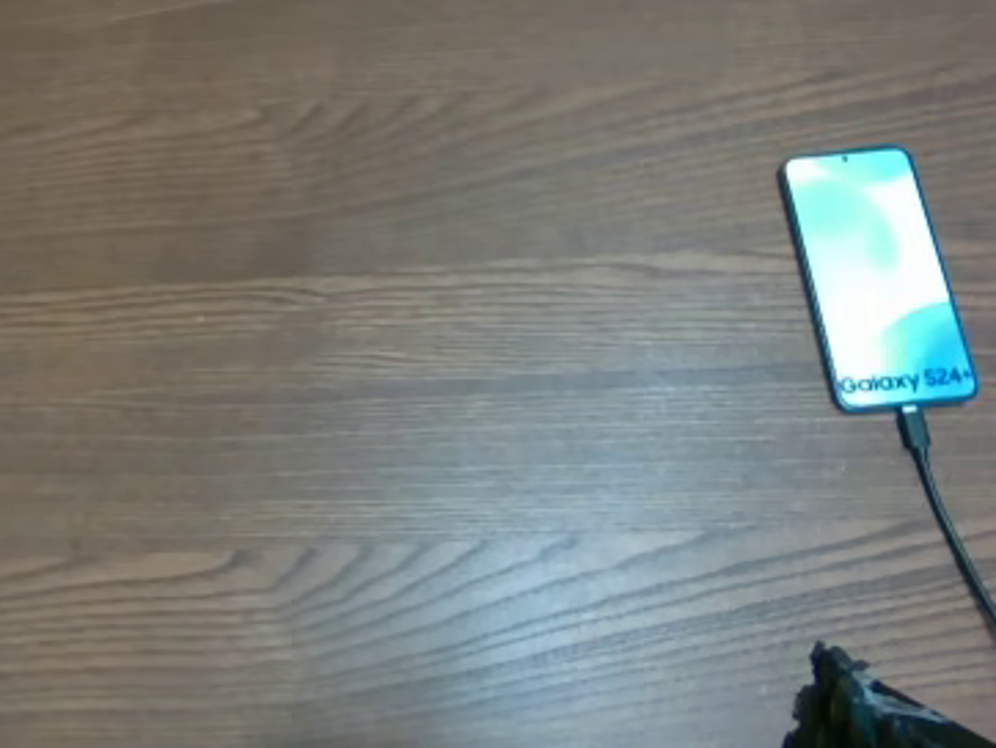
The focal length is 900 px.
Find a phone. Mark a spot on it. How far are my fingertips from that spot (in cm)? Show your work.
Where the fingertips would meet: at (373, 708), depth ≈ 9.5 cm
Phone: at (890, 325), depth ≈ 49.5 cm
Forward = object depth − fingertip depth = 49.5 − 9.5 = 40.0 cm
Right of the fingertips ≈ 28.3 cm
Down from the fingertips ≈ -7.1 cm
Total distance = √(forward² + right² + down²) = √(40.0² + 28.3² + (-7.1)²) = 49.5 cm
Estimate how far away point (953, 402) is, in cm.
48.5
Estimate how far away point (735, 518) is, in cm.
47.5
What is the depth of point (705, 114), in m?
0.55
